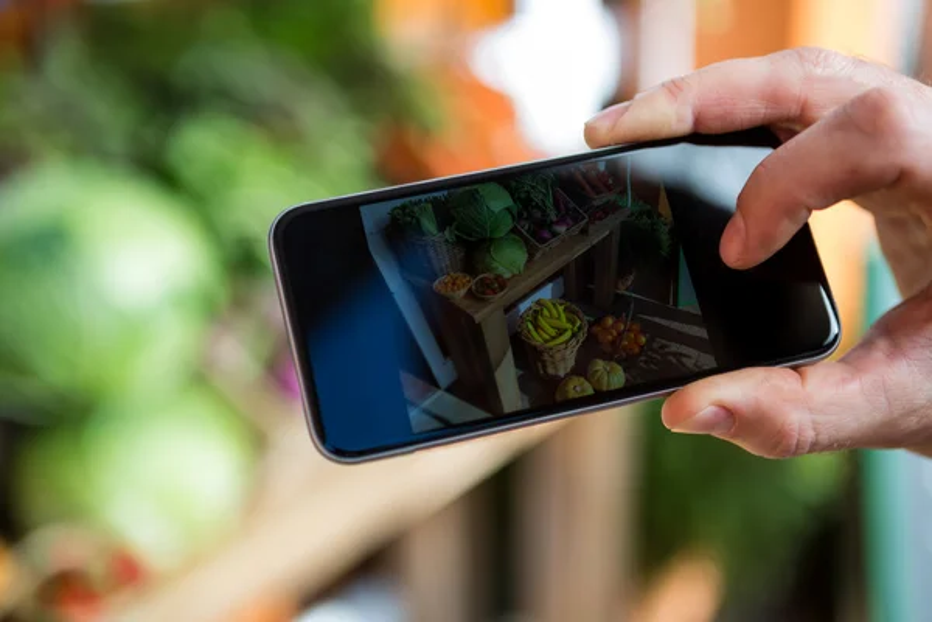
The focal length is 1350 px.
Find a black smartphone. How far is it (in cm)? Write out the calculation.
Position in the image: (535, 293)
Edges: (288, 330), (814, 251)
Apparent size = √((814 − 288)² + (330 − 251)²) = 532 px
Physical size ≈ 13.7 cm
Distance = focal length × physical size / apparent size = 1350 × 13.7 / 532 = 34.8 cm
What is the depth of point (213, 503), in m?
0.438
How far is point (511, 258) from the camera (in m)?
0.345
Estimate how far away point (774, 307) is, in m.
0.355
